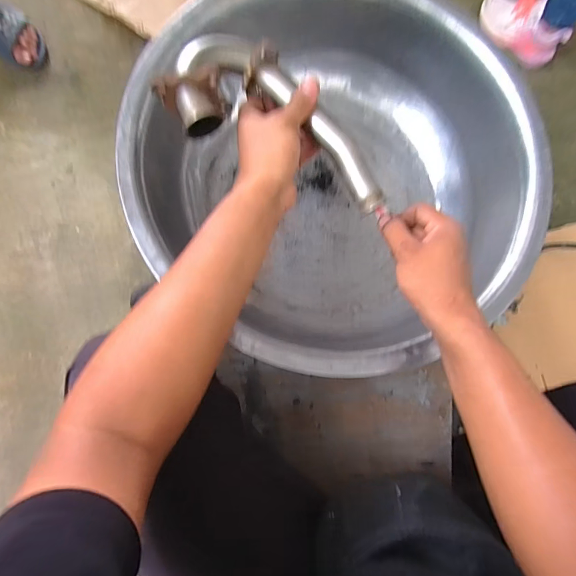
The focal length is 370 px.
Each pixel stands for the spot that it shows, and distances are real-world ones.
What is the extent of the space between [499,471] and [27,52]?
1.217 meters

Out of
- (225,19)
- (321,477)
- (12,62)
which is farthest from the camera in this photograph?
(12,62)

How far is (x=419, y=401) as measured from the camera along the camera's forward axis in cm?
55.4

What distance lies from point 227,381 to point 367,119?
46.3 cm

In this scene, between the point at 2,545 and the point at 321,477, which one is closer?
the point at 2,545

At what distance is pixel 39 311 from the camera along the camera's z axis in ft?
2.783

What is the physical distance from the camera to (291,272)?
563 millimetres

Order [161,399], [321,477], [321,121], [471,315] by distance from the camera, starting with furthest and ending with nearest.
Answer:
[321,477] > [321,121] > [471,315] > [161,399]

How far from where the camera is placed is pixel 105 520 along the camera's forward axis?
8.05 inches

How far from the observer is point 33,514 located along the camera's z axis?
7.84 inches

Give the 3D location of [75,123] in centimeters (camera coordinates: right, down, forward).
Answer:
(-51.4, -39.8, 90.5)

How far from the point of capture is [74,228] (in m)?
0.876

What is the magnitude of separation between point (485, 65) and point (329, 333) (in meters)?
0.407

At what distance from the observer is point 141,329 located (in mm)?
282

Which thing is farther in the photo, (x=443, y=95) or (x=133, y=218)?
(x=443, y=95)

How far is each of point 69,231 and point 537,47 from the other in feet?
4.365

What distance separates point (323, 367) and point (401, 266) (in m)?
0.133

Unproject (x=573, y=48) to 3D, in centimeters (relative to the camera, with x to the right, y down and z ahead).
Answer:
(87.0, -73.2, 114.2)

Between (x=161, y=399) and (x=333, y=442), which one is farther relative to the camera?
(x=333, y=442)

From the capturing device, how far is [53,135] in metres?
0.897

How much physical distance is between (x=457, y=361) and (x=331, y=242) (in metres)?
0.294

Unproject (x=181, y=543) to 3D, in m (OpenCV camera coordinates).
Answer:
(-0.100, 0.239, 0.349)

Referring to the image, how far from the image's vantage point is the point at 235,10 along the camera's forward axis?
461 mm
